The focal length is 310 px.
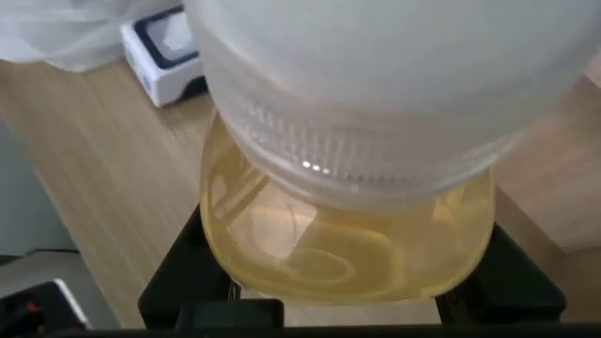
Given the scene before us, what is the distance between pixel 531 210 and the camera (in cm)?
37.5

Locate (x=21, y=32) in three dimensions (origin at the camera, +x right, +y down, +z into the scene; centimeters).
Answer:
(-29.4, -14.3, 32.4)

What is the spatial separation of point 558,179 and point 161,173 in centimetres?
44.0

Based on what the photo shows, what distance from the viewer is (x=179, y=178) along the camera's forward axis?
34.2 centimetres

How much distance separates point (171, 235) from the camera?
0.313 metres

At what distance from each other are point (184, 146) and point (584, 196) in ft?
1.454

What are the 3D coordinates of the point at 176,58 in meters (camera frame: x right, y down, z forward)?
(-0.139, -0.123, 0.346)

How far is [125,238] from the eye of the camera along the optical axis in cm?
30.2

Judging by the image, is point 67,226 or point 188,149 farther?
point 188,149

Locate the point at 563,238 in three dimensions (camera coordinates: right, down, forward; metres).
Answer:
(0.309, 0.084, 0.354)

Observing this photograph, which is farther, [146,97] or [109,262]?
[146,97]

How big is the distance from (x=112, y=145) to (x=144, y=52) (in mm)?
110

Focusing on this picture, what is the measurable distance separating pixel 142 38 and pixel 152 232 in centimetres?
21.7

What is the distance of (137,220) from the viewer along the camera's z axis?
0.312m

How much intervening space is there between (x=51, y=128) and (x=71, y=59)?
9.0cm

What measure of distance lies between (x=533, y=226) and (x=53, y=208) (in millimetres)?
541

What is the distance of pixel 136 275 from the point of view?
29.0 centimetres

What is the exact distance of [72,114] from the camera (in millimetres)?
345

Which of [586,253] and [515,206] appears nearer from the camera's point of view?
[586,253]

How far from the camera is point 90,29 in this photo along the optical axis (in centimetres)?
35.1

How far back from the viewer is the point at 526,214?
1.255 ft
